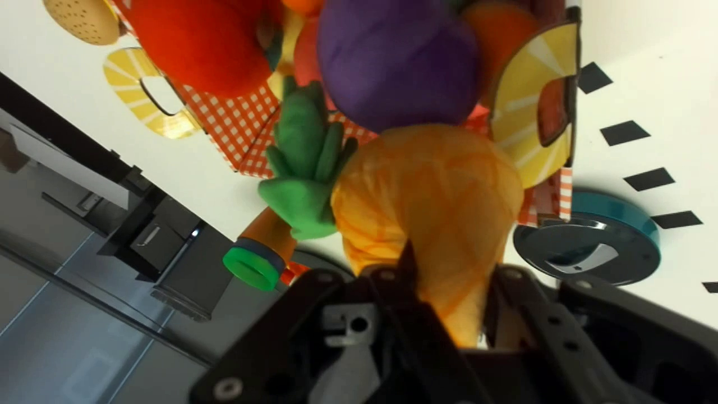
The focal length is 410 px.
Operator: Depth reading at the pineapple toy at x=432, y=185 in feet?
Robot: 0.5 ft.
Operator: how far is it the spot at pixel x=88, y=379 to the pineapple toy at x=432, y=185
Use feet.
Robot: roughly 9.2 ft
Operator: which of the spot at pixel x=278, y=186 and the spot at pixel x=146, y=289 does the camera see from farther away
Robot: The spot at pixel x=146, y=289 is the more distant one.
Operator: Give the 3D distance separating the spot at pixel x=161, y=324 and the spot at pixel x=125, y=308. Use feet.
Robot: 0.7 ft
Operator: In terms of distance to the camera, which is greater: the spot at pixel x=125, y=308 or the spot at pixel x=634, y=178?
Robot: My answer is the spot at pixel x=125, y=308.
